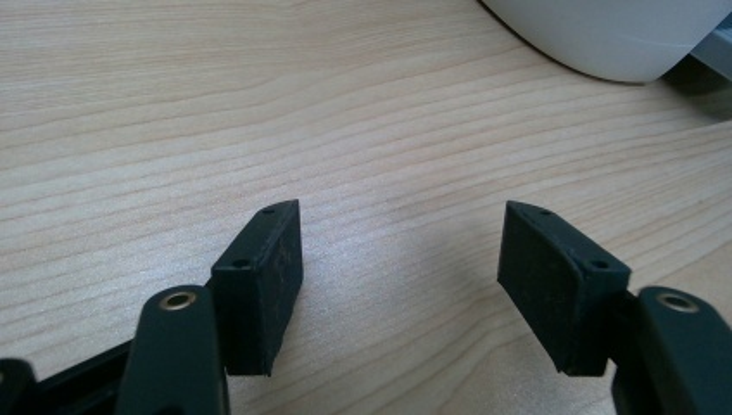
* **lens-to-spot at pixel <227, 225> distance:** 4 inches.
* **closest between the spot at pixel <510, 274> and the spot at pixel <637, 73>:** The spot at pixel <510, 274>.
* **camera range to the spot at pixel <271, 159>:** 5 inches.
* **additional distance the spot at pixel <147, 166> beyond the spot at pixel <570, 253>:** 2 inches.
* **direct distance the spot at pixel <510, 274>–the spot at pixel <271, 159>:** 3 inches.
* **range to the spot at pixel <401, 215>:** 5 inches.
